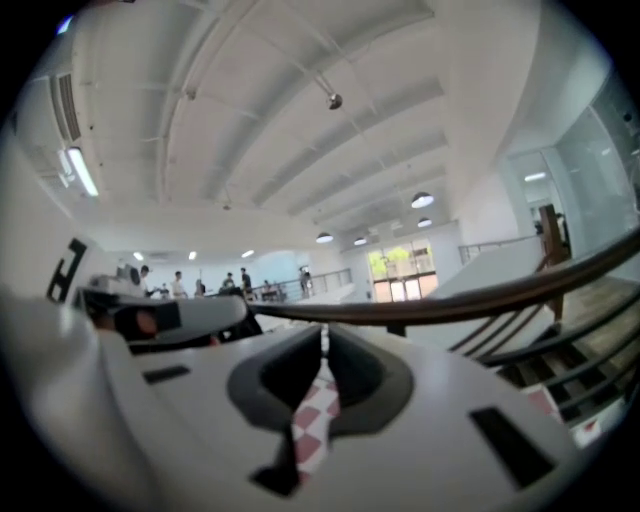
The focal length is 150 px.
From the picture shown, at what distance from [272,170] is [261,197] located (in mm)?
1083

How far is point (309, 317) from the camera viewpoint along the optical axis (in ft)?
1.966

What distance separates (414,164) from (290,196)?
12.191 feet

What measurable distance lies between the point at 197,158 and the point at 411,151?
15.716 ft

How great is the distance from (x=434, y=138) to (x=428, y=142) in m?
0.183

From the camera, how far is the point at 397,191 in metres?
4.444

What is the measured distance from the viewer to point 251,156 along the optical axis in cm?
249.2

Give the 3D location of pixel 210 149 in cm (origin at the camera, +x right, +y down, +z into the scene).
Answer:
(-210.5, -192.5, 208.8)

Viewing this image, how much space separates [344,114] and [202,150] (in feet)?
8.853

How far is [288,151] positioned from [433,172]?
13.962 ft

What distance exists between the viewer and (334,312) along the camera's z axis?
0.524 meters

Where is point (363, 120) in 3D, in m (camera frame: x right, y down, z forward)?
(0.782, -2.586, 2.335)

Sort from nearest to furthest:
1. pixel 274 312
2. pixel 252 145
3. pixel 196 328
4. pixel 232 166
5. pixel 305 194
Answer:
1. pixel 196 328
2. pixel 274 312
3. pixel 252 145
4. pixel 232 166
5. pixel 305 194

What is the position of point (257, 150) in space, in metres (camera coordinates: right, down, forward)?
(-1.295, -2.008, 2.489)

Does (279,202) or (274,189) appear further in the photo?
(279,202)

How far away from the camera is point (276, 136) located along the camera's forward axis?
2.338 meters

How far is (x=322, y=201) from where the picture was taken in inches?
187.19

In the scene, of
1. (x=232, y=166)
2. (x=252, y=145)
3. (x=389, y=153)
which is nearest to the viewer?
(x=252, y=145)

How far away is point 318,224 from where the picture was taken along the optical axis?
19.513 ft

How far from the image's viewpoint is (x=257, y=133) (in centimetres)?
210.6

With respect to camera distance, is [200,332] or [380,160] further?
[380,160]

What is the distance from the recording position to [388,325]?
40.6cm
